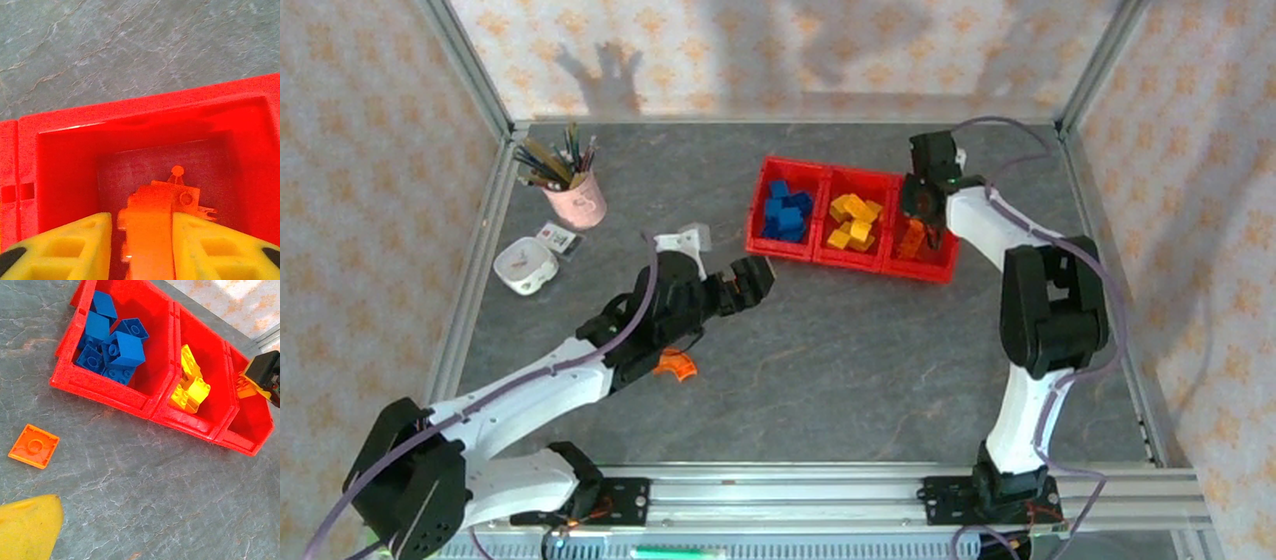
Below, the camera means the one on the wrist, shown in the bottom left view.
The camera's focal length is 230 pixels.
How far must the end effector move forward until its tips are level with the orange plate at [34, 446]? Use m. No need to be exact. ~0.11 metres
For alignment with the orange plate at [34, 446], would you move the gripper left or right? left
